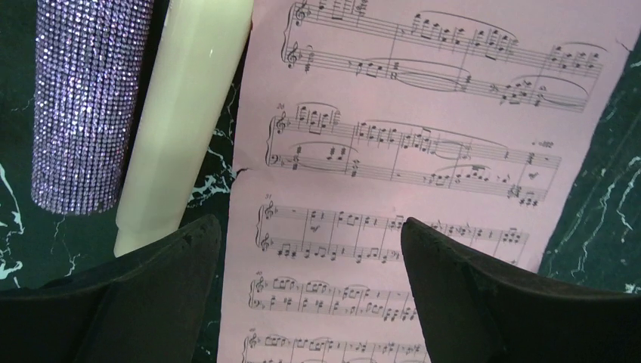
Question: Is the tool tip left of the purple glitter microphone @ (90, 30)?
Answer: no

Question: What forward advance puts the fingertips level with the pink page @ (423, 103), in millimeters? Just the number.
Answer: 69

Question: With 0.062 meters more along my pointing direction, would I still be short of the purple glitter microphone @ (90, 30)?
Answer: no

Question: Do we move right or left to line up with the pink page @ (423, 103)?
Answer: right

